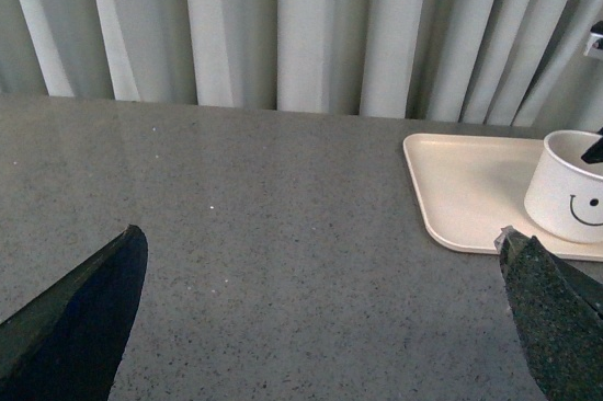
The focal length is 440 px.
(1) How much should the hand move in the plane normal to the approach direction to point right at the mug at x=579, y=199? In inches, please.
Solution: 10.7 inches to the right and 6.8 inches down
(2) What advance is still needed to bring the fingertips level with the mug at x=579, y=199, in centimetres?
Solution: 25.0 centimetres
